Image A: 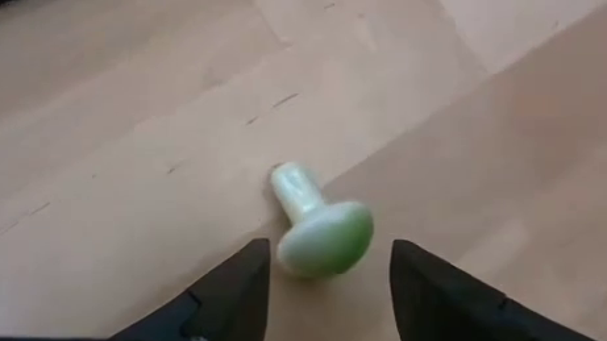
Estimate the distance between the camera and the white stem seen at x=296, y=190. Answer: 12.3 cm
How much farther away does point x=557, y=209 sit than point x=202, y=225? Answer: 3.5 cm
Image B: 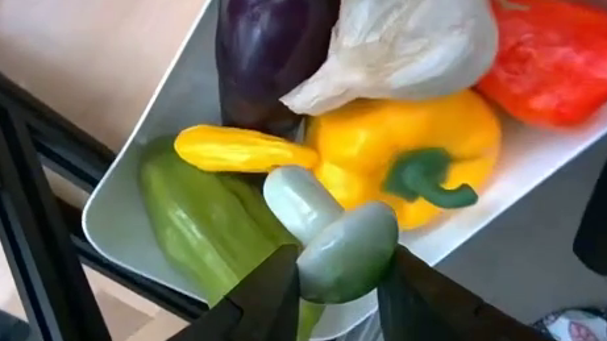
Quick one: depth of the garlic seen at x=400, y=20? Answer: 11.6 cm
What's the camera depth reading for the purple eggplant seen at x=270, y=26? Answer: 14.1 cm
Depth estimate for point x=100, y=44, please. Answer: 21.4 cm
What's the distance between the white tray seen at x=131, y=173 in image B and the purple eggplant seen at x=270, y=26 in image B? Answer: 9.7 cm
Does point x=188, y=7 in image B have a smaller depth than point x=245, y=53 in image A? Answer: no
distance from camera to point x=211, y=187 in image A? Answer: 12.8 cm
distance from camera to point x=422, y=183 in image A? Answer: 14.7 cm
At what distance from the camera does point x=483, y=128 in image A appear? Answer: 15.9 cm
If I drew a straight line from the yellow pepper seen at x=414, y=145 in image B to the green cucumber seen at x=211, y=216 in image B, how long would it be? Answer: 8.6 cm
